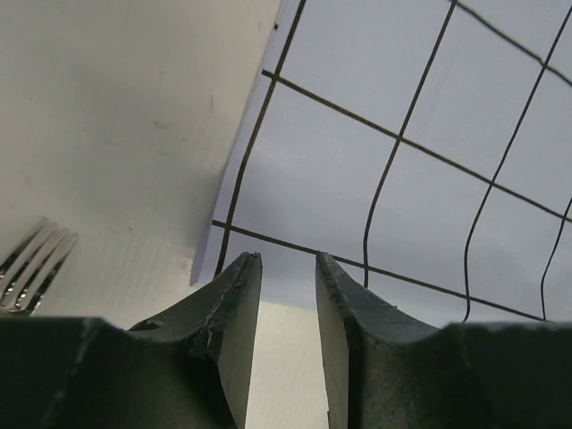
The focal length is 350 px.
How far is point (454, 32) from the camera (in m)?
0.20
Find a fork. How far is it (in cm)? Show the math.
Location: (34, 261)
Edges: (8, 255), (52, 281)
Size in pixels = sqrt((52 - 8)**2 + (281 - 255)**2) = 51 px
Real size ~ 2.2 cm
Distance from the camera = focal length * real size / size in pixels = 350 * 2.2 / 51 = 15.1 cm
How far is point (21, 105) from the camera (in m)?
0.15
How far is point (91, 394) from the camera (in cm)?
3.3
